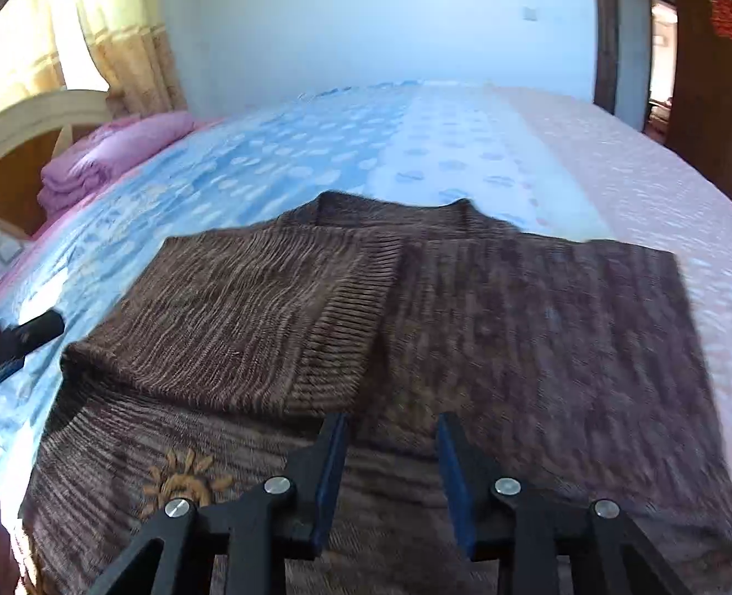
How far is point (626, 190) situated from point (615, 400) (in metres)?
0.31

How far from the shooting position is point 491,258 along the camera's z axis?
0.20m

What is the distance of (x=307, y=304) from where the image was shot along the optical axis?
191 millimetres

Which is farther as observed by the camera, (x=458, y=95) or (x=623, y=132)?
(x=458, y=95)

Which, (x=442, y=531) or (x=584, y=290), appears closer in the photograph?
(x=442, y=531)

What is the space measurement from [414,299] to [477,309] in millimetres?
35

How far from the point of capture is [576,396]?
12.9cm

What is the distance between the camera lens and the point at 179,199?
17.40 inches

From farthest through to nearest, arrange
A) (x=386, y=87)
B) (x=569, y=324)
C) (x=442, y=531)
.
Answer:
(x=386, y=87), (x=569, y=324), (x=442, y=531)

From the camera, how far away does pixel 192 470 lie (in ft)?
0.43

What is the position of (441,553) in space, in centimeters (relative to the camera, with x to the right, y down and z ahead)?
(2.6, 9.2, 9.4)

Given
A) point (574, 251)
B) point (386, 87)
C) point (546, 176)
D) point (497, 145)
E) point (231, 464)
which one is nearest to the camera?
point (231, 464)

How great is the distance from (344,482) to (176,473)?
84 mm

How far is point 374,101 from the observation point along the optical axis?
0.75 metres

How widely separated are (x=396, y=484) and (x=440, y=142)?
0.42 meters

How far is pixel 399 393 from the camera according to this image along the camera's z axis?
0.14m

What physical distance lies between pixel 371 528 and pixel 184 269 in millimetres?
242

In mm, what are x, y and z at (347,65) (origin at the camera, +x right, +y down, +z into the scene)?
(-138, -1421, 1712)

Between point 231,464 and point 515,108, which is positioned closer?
point 231,464

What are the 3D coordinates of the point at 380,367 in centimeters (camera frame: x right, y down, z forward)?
(0.6, 3.3, 15.6)

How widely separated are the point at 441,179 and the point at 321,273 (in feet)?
0.60

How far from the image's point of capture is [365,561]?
96 mm

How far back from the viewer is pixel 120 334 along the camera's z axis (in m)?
0.21
